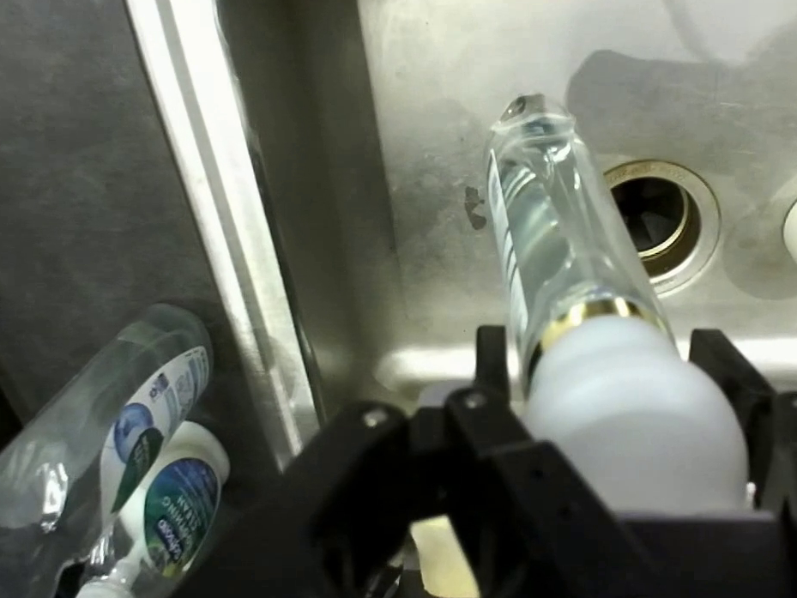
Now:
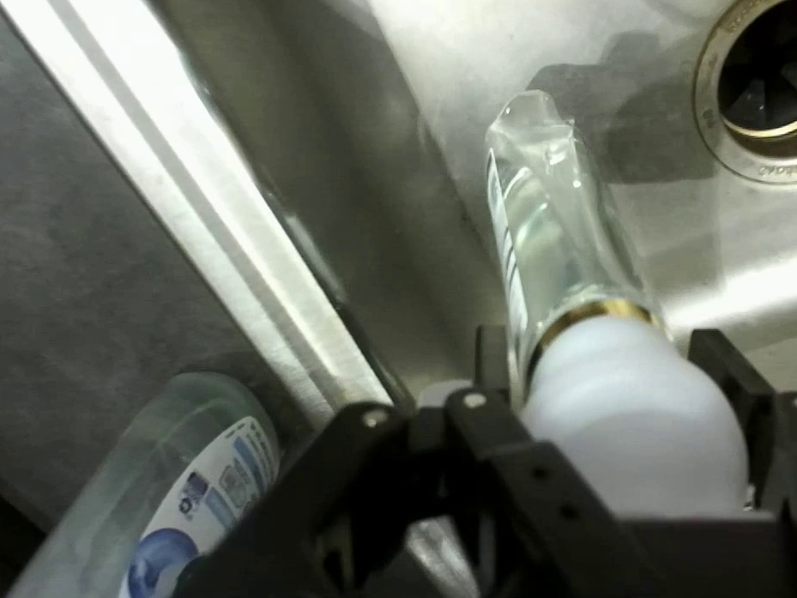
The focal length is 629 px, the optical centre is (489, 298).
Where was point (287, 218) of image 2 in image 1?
[275, 226]
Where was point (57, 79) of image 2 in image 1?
[158, 101]
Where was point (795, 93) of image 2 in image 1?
[646, 232]
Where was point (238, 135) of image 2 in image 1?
[262, 168]
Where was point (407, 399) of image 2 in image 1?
[316, 366]
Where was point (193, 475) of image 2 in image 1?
[161, 375]
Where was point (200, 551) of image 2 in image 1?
[154, 425]
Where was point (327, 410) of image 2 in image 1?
[257, 358]
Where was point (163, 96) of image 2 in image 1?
[223, 133]
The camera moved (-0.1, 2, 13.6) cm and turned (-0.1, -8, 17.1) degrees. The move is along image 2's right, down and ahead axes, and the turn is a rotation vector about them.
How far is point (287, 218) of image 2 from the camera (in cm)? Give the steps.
Match in image 1: (275, 226)
Lens distortion: small
Corrected for the turn = (275, 226) rotated by (0.1, 8, -17.1) degrees = (357, 279)
Disparity in x = 357 - 287 = 70 px
Pixels from centre = 357 - 489 = -132 px
Depth = (focal length · move right - pixels from centre · move ahead) / disparity = (629 · (-0.1) - (-132) · 13.6) / 70 = (-62.9 - (-1795.2)) / 70 = 1732.3 / 70 = 24.7 cm
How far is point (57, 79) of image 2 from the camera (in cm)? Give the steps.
Match in image 1: (158, 101)
Lens distortion: small
Corrected for the turn = (158, 101) rotated by (0.1, 8, -17.1) degrees = (222, 199)
Disparity in x = 222 - 57 = 165 px
Pixels from centre = 222 - 489 = -267 px
Depth = (focal length · move right - pixels from centre · move ahead) / disparity = (629 · (-0.1) - (-267) · 13.6) / 165 = (-62.9 - (-3631.2)) / 165 = 3568.3 / 165 = 21.6 cm
